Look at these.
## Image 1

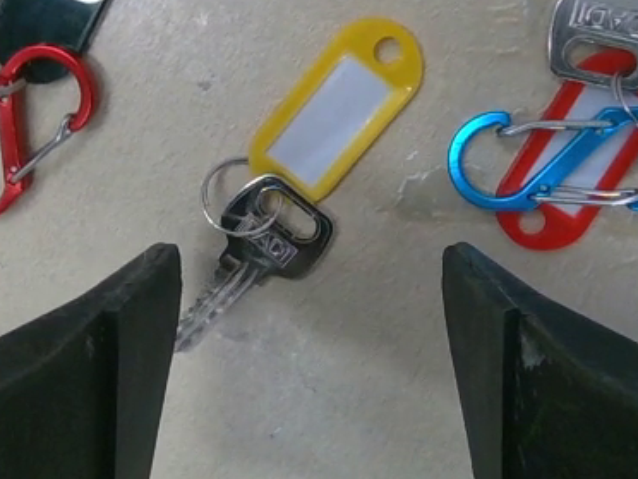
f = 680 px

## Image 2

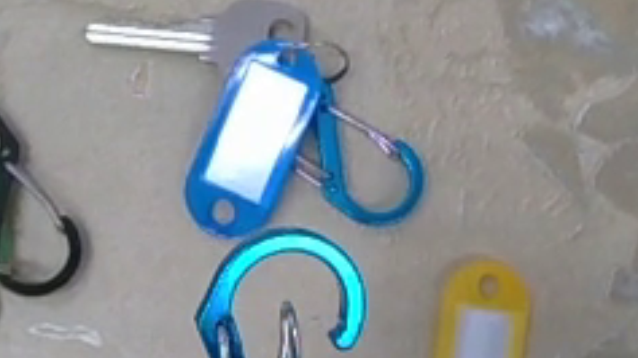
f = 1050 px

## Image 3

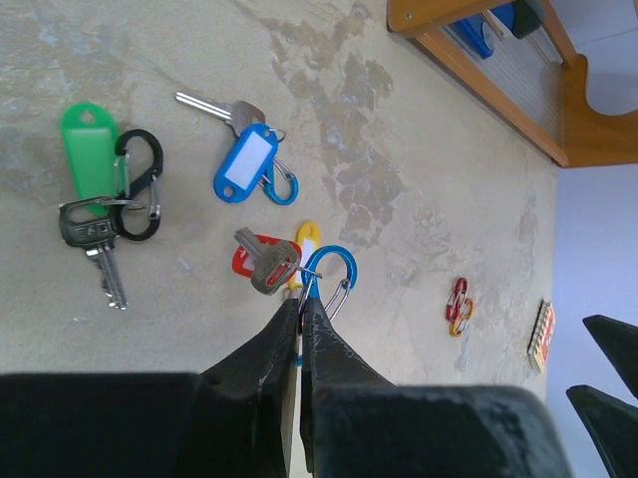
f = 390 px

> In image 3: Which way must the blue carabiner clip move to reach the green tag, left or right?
Left.
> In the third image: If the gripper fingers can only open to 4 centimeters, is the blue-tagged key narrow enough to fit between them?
Yes.
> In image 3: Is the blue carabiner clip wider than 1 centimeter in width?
Yes.
